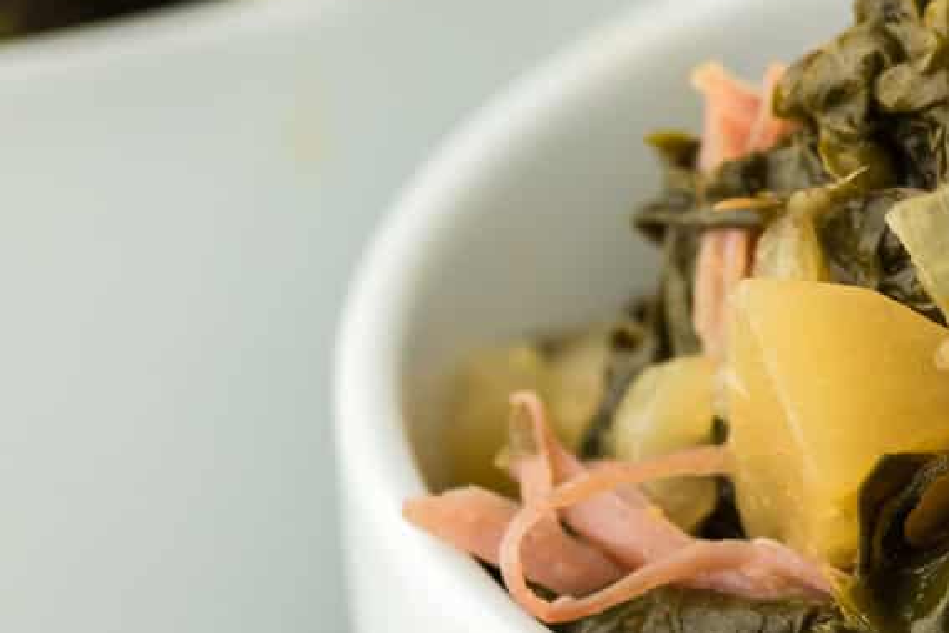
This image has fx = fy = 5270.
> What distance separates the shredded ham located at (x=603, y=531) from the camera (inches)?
13.5in
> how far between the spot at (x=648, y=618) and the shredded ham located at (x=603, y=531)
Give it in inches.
0.3in
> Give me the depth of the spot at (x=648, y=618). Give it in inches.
13.3in
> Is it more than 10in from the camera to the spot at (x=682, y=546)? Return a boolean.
True
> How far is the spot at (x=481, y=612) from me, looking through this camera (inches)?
12.8in
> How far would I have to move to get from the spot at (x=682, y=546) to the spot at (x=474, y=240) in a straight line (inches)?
1.7in
